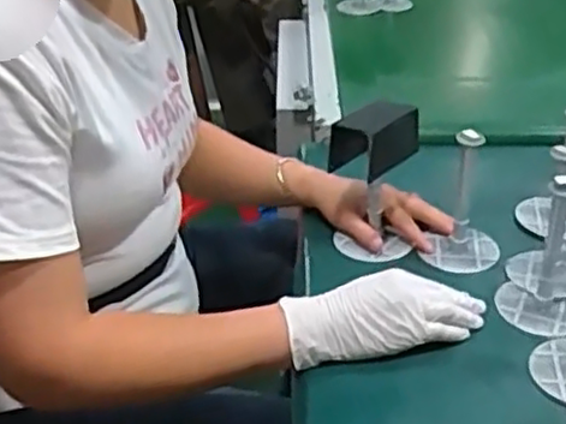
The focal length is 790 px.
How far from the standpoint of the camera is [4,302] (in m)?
0.653

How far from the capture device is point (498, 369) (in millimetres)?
734

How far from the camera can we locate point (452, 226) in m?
0.919

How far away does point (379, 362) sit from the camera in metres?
0.755

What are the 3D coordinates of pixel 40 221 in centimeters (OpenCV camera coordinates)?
(-19.1, 0.7, 65.7)

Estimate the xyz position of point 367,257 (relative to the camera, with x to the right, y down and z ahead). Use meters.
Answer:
(0.098, 0.053, 0.916)

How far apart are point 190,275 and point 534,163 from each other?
1.801ft

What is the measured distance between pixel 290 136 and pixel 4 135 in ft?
2.581

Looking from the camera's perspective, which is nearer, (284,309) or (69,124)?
(69,124)

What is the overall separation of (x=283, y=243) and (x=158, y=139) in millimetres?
323

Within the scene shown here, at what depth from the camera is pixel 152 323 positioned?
0.720m

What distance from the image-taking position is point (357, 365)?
0.752m

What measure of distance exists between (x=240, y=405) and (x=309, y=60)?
1.062 m

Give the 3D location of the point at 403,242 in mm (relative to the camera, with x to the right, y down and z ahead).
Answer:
(140, 35, 918)

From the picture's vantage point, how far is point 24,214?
0.650 meters

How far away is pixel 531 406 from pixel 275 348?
234 millimetres

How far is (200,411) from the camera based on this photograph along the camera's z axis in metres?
0.850

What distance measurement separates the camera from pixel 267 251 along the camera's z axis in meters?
1.081

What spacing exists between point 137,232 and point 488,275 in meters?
0.379

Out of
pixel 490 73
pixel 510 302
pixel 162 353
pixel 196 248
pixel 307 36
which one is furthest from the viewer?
pixel 490 73

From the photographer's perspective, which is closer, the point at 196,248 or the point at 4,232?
the point at 4,232

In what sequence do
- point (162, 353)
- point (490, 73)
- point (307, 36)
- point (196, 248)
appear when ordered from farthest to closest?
point (490, 73), point (307, 36), point (196, 248), point (162, 353)
